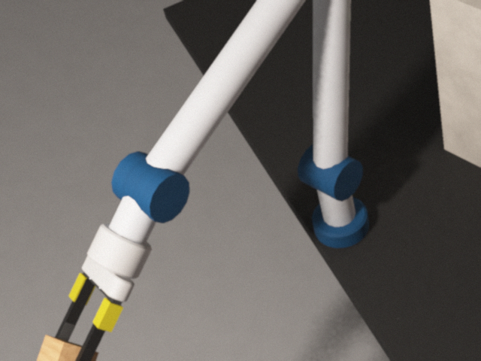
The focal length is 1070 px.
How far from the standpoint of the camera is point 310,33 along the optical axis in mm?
2137

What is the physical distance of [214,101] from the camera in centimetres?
137.4

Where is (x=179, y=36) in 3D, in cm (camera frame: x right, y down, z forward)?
(-12.9, -30.3, 224.4)

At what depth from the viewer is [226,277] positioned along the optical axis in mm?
2550

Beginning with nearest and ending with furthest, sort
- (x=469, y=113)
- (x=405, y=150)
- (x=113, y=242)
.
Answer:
(x=113, y=242)
(x=469, y=113)
(x=405, y=150)

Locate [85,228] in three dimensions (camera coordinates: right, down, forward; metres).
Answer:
(-0.402, 0.124, 2.760)

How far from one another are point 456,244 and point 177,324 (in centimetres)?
95.5

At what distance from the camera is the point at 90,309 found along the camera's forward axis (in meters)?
2.570

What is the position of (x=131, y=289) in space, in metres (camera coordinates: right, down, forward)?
(-0.139, 0.138, 1.352)

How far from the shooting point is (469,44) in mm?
1615

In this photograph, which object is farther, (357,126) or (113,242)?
(357,126)

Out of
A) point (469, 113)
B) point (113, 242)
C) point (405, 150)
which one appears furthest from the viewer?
point (405, 150)

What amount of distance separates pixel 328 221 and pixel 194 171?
3.694 ft

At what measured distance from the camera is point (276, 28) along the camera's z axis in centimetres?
139.3

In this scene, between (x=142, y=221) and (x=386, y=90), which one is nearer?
(x=142, y=221)

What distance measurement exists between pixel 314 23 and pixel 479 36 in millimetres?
262

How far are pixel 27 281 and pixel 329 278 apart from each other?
0.766 m

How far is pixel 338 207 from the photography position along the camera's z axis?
169.7 centimetres

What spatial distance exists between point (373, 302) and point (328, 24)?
44.8 cm

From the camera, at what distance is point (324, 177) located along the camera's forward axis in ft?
5.382

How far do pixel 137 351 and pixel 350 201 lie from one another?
36.61 inches

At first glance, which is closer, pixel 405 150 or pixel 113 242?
pixel 113 242

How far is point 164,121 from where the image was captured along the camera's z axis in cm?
298.1
